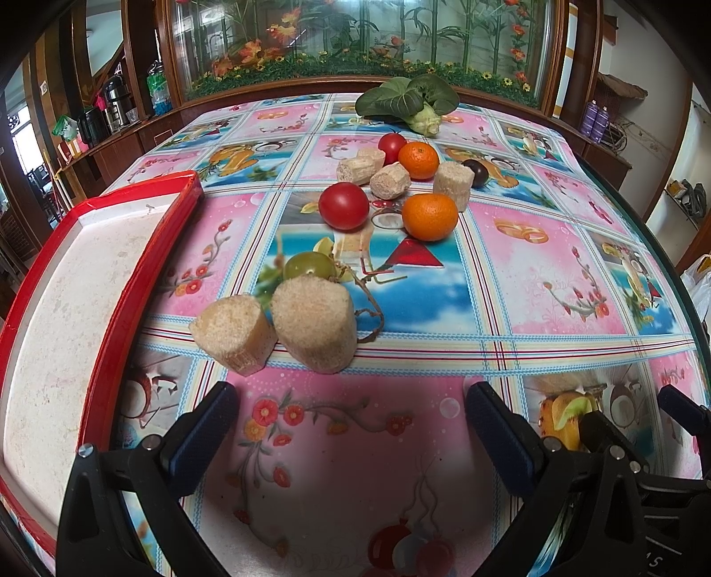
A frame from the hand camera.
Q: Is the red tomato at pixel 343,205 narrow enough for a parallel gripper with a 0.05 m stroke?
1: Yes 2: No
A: 1
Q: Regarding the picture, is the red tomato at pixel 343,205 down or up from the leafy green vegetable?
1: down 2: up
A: 1
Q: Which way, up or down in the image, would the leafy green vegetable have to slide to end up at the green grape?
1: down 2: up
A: 1
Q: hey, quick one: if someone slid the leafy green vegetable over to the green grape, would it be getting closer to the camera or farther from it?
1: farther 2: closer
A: 2
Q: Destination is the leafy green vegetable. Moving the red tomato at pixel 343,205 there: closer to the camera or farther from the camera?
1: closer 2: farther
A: 2
